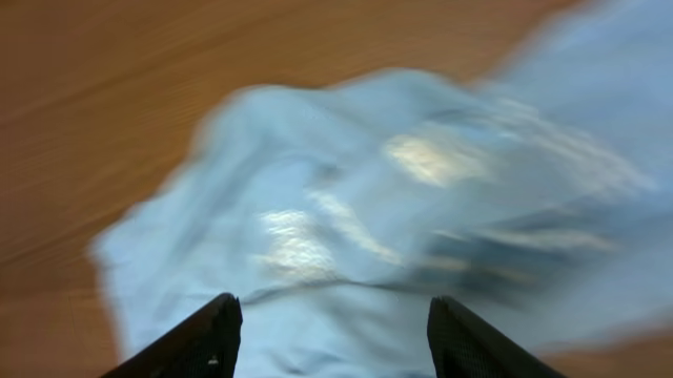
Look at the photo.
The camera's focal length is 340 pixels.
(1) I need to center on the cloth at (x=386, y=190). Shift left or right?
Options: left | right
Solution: right
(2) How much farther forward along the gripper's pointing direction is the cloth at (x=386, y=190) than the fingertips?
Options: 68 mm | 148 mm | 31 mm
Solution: 148 mm
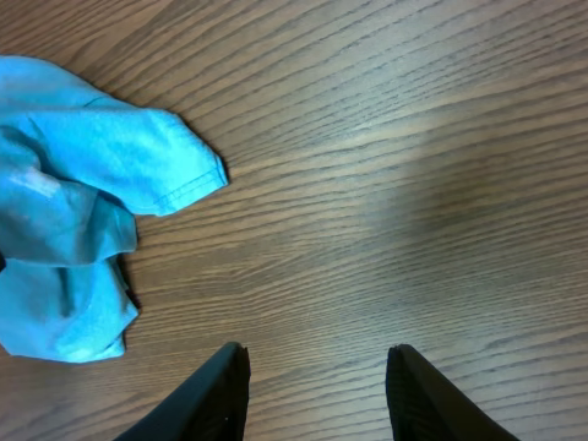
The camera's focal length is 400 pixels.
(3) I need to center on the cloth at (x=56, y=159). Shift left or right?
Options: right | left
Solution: left
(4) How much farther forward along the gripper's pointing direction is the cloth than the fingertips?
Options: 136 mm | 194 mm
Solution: 194 mm
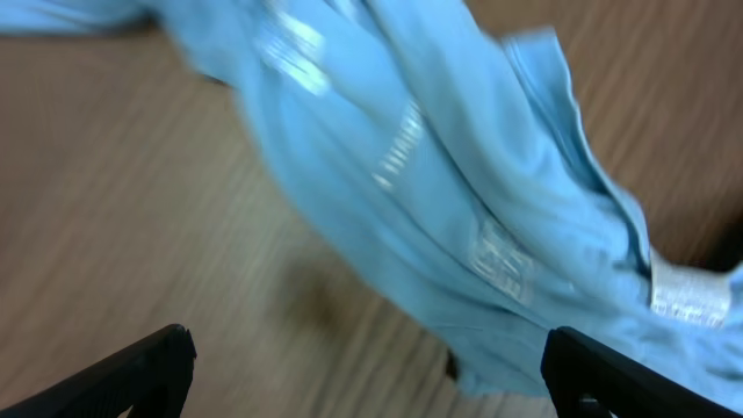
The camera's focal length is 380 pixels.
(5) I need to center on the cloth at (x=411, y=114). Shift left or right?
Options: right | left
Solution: right
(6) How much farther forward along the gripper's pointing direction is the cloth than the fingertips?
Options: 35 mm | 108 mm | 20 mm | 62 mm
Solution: 108 mm
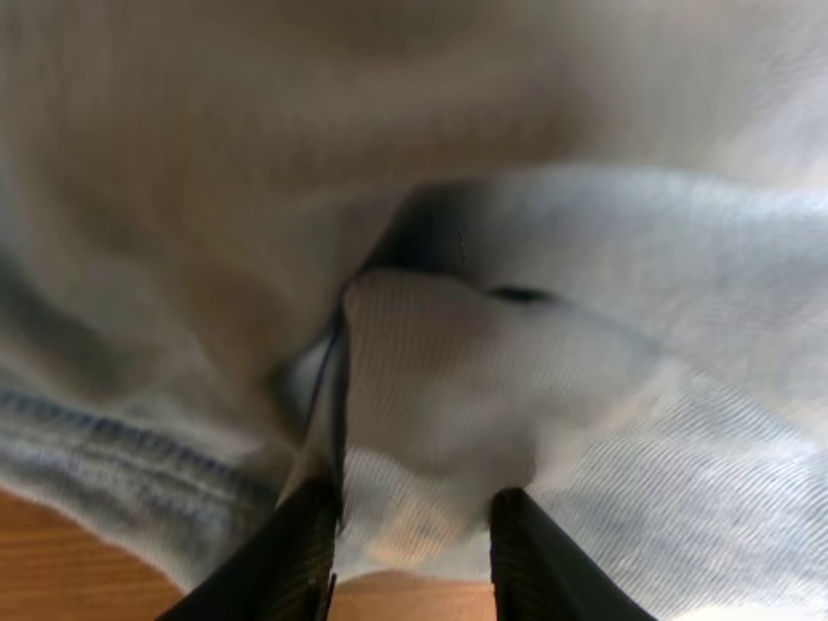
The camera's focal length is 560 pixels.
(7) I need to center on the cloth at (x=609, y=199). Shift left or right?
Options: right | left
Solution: right
